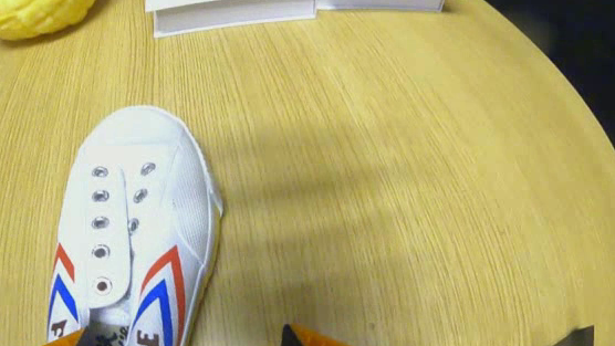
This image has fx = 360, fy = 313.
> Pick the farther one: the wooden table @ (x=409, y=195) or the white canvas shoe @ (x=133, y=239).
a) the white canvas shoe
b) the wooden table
b
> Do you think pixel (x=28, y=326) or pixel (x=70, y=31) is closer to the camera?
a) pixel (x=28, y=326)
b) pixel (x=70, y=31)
a
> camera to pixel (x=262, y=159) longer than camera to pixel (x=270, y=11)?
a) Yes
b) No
b
